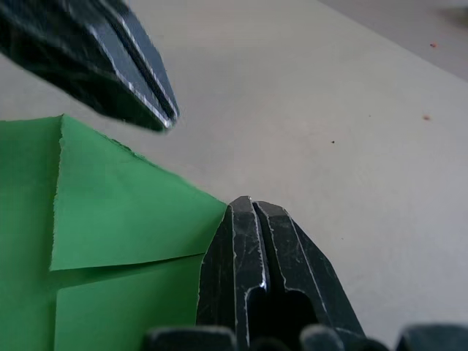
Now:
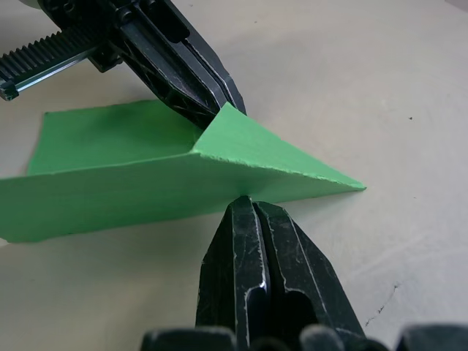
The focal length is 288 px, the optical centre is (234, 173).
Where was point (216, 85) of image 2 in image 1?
moved
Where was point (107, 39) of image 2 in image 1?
out of view
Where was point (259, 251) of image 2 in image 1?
on the gripper
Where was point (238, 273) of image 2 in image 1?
on the gripper
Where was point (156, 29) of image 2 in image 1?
out of view
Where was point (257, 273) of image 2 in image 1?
on the gripper
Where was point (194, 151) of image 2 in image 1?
moved
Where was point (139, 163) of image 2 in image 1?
moved
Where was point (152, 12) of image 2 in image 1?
out of view
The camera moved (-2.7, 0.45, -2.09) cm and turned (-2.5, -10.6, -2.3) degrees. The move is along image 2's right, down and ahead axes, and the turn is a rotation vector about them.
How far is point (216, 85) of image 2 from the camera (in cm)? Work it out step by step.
Same point in image 1: it moved, so can't triangulate
Depth by eye ~ 12.1 cm
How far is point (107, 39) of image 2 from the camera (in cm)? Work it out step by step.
Same point in image 1: out of view, so can't triangulate
Depth by eye ~ 11.9 cm
